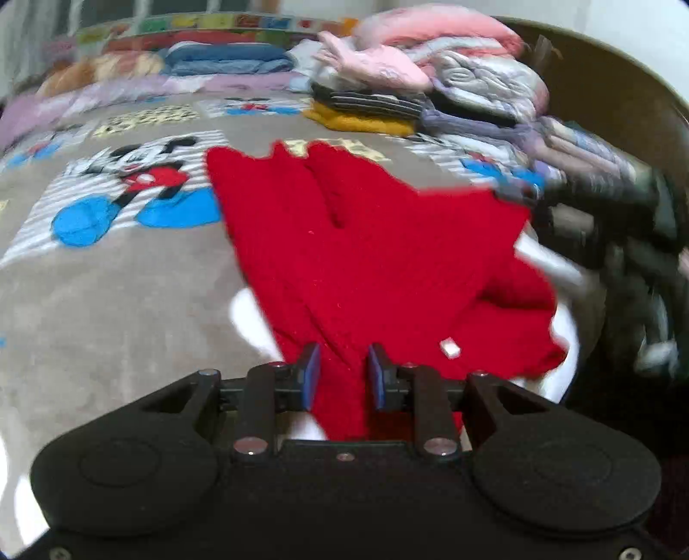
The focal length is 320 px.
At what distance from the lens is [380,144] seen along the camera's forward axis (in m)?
0.53

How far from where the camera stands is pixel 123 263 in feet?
0.63

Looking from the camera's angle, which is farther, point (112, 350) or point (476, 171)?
point (476, 171)

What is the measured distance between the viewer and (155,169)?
13.29 inches

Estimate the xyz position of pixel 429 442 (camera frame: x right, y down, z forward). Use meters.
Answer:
(0.018, 0.036, 0.061)

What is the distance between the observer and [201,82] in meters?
1.00

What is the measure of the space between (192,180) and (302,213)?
0.16 meters

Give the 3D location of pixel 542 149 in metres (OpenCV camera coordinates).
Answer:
(0.416, -0.271, 0.549)

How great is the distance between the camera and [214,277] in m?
0.20

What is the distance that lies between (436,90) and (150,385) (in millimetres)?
741

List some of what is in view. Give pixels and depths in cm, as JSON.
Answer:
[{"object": "red knitted garment", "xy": [366, 259], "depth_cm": 21.5}, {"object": "small white tag", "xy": [450, 348], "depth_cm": 16.6}, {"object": "grey blanket", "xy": [129, 293], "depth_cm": 17.3}]

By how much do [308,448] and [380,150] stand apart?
1.653 feet

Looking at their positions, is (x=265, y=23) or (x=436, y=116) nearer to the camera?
(x=436, y=116)

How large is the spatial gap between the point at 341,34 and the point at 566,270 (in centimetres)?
196.2

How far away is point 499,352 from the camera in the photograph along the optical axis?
0.17 metres

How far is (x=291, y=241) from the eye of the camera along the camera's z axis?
0.22 m

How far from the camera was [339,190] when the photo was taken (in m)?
0.27

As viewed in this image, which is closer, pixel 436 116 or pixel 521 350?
pixel 521 350
